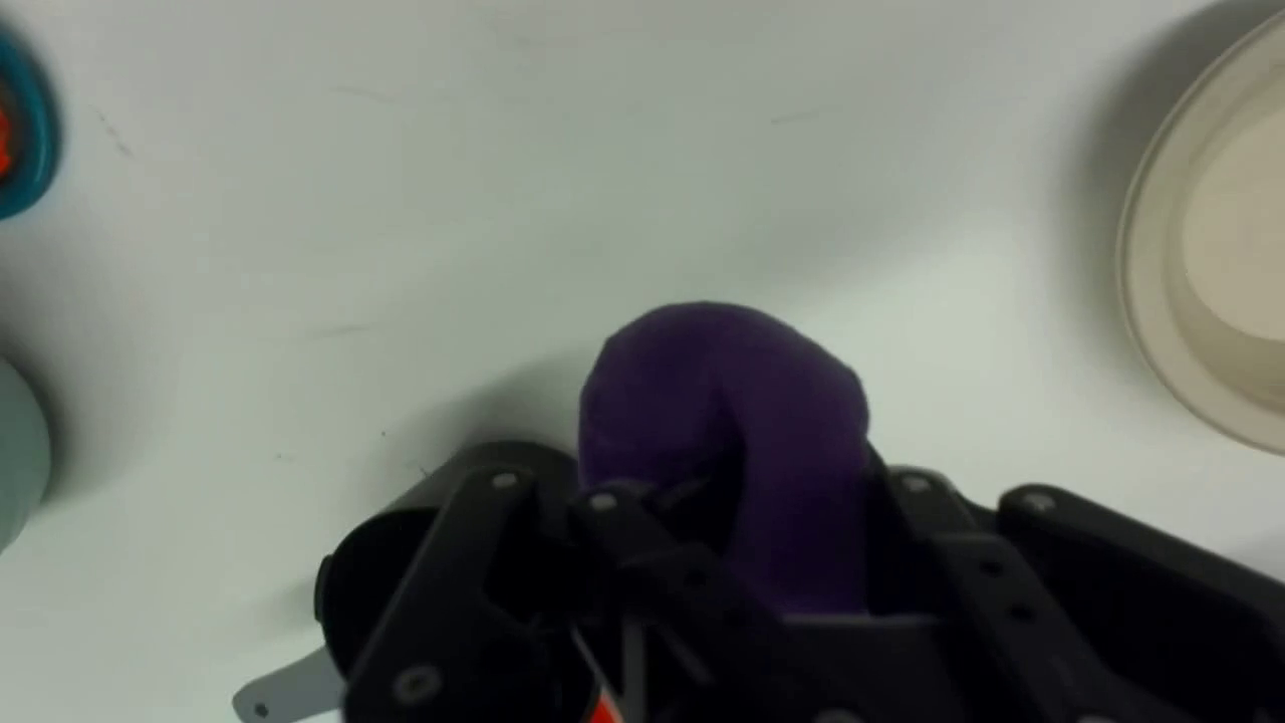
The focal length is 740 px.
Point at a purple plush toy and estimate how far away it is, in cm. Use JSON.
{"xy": [716, 388], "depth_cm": 15.0}
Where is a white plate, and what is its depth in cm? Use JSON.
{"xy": [1202, 224], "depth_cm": 27.1}
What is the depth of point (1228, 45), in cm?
25.6
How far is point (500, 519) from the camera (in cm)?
11.8
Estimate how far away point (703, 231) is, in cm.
30.3
